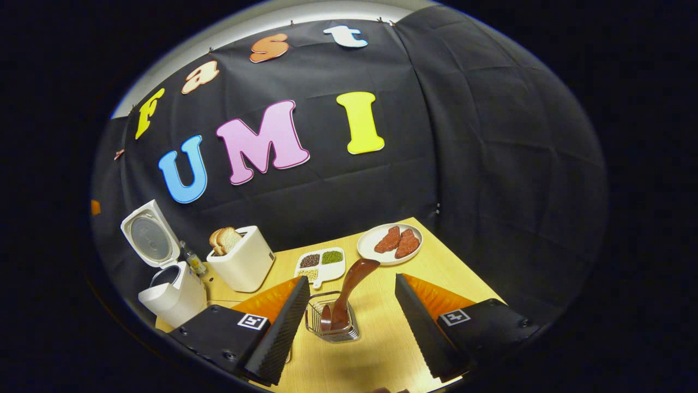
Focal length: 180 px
Prompt: Work out how far the light wooden counter at x=447, y=267 is from point x=362, y=282.
Response: 8.6in.

Prompt: Depth to point x=213, y=183, please.
Response: 22.4in.

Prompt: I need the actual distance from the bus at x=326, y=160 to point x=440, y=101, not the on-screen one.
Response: Not visible.

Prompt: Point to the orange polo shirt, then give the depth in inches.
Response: Not in view.

